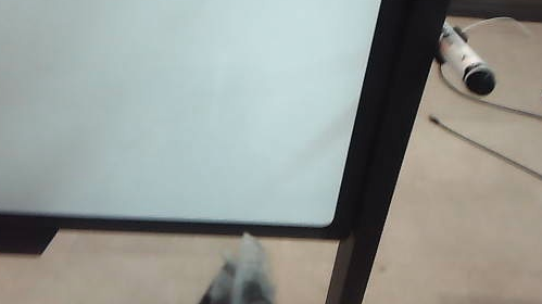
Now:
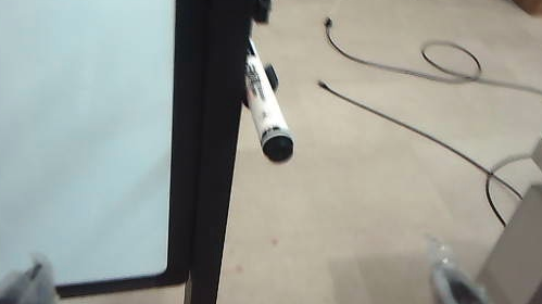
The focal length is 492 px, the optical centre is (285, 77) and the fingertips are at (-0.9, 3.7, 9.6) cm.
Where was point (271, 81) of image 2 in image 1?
[461, 37]
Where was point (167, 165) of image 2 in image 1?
[351, 113]
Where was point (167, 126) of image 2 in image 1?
[359, 75]
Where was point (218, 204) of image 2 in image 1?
[392, 156]
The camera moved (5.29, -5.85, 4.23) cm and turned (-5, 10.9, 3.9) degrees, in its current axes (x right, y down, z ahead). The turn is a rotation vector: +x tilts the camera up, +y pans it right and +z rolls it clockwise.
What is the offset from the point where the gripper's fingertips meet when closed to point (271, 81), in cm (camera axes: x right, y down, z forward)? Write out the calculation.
In image 1: (461, 37)
Lens distortion: small
With the camera's turn undone = (461, 37) rotated by (5, -10.9, -3.9) degrees = (358, -12)
Disparity in y = -12 - 81 = -93 px
Pixels from centre = -12 - 77 = -89 px
Depth = (focal length * move down - pixels from centre * move ahead) / disparity = (492 * (-5.85) - (-89) * 4.23) / (-93) = (-2878.2 - (-376.47)) / (-93) = -2501.73 / (-93) = 26.9 cm
Right of the camera = (x - centre x) * depth / focal length = (271 - 285) * 26.9 / 492 = -0.8 cm
Down from the camera = (y - centre y) * depth / focal length = (81 - 77) * 26.9 / 492 = 0.2 cm
Offset = (right, down, depth) - fingertips = (-0.8, 0.2, 26.9) - (-0.9, 3.7, 9.6) = (0.1, -3.5, 17.3) cm
If I closed now, would that point be between the fingertips? no
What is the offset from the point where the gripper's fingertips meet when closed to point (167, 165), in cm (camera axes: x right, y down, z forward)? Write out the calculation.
In image 1: (351, 113)
Lens distortion: small
With the camera's turn undone = (351, 113) rotated by (5, -10.9, -3.9) degrees = (258, 68)
Disparity in y = 68 - 165 = -97 px
Pixels from centre = 68 - 77 = -9 px
Depth = (focal length * move down - pixels from centre * move ahead) / disparity = (492 * (-5.85) - (-9) * 4.23) / (-97) = (-2878.2 - (-38.07)) / (-97) = -2840.13 / (-97) = 29.3 cm
Right of the camera = (x - centre x) * depth / focal length = (167 - 285) * 29.3 / 492 = -7.0 cm
Down from the camera = (y - centre y) * depth / focal length = (165 - 77) * 29.3 / 492 = 5.2 cm
Offset = (right, down, depth) - fingertips = (-7.0, 5.2, 29.3) - (-0.9, 3.7, 9.6) = (-6.1, 1.5, 19.7) cm
If I closed now, would that point be between the fingertips? no
